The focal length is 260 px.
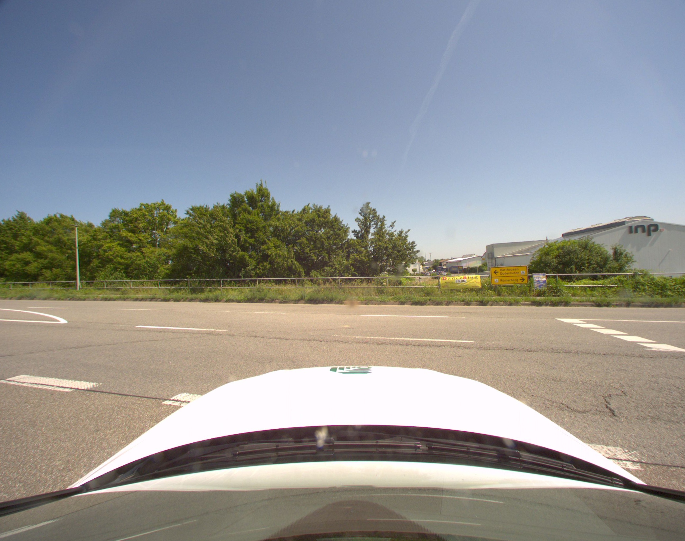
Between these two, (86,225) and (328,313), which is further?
(86,225)

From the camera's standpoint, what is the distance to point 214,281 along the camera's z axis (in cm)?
2001

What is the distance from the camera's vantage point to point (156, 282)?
2168cm

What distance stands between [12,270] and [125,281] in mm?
17673

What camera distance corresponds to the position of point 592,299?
10.8 metres

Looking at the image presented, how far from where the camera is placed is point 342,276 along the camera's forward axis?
17.8m

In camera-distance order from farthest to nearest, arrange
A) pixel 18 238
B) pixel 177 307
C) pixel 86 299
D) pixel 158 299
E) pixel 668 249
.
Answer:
pixel 668 249, pixel 18 238, pixel 86 299, pixel 158 299, pixel 177 307

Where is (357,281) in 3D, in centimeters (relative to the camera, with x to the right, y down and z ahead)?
(72, 83, 1718)

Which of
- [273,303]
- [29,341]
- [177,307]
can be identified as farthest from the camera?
[273,303]

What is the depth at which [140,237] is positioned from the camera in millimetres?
24190

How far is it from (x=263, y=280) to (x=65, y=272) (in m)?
26.4

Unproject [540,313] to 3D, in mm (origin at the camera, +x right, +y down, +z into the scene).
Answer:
(6621, 1520, 8800)

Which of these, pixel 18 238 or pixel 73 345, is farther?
pixel 18 238

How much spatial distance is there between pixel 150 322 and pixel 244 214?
13581 mm

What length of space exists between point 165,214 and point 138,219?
3.06 meters

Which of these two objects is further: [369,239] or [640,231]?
[640,231]

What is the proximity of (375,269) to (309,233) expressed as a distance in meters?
5.81

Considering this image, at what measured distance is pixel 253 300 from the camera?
14469 millimetres

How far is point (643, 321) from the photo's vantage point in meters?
7.21

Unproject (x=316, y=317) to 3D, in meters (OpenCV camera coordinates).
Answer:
(-1.04, 1.63, 8.68)

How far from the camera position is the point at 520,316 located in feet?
27.1

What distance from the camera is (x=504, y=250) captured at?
59626 millimetres

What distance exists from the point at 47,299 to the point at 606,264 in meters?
44.1
